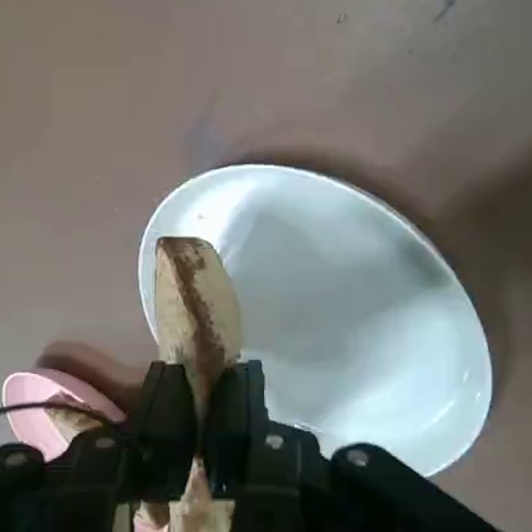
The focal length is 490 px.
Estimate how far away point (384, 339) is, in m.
0.230
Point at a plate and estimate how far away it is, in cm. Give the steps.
Pixel: (362, 324)
Opposite edges: (167, 197), (484, 419)
Span in the image = √((484 − 167)² + (419 − 197)²) = 387 px
Physical span ≈ 17.7 cm
Depth = focal length × physical span ÷ span in the image = 490 × 17.7 ÷ 387 = 22.4 cm
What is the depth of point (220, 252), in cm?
26.2
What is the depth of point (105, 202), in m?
0.301
